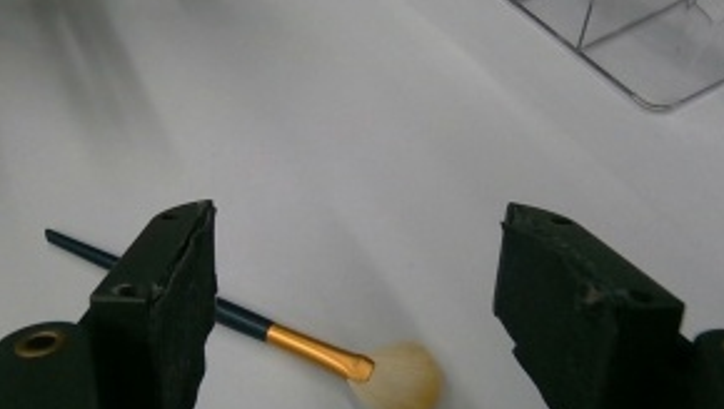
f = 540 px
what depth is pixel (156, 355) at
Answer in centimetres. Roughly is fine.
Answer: Around 7 centimetres.
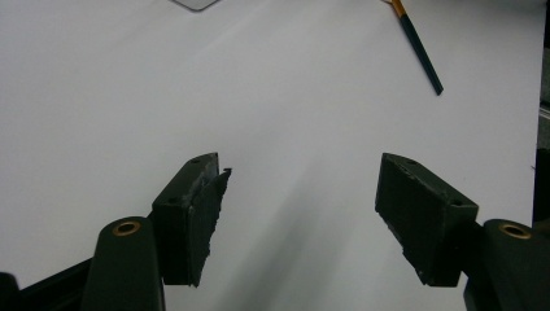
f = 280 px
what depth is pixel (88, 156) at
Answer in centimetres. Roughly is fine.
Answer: Around 18 centimetres.
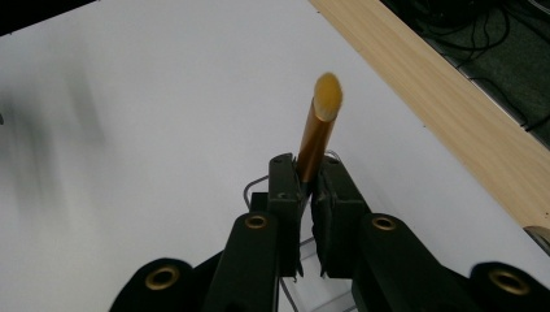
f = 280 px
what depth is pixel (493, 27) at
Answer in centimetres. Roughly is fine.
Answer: Around 128 centimetres.
